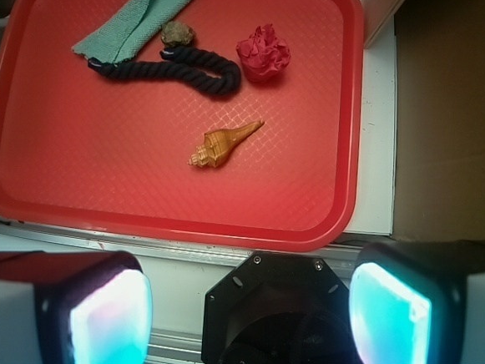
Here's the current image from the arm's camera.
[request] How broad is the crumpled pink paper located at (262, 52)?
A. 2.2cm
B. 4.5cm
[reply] B
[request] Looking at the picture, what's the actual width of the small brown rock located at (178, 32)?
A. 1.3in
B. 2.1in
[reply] A
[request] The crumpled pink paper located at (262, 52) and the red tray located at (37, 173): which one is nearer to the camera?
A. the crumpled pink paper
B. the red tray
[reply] A
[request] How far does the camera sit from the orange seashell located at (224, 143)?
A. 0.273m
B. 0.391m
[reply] A
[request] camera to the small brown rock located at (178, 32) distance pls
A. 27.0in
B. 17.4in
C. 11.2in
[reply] C
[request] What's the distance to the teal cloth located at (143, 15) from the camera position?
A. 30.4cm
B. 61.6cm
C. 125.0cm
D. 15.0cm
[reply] A
